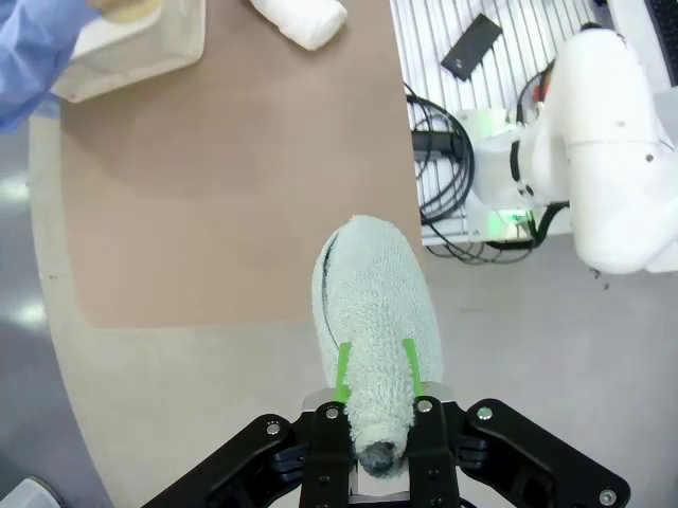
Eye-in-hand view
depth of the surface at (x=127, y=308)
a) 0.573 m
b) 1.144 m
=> a
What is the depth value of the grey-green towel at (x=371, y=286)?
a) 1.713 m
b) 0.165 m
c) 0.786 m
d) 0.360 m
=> b
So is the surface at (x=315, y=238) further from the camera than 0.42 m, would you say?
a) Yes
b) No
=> a
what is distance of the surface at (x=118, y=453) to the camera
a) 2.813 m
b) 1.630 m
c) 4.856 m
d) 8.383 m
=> b
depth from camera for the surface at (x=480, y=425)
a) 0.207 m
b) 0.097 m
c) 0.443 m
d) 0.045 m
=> b
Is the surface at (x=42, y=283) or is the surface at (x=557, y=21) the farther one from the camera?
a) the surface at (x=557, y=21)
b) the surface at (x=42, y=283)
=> b
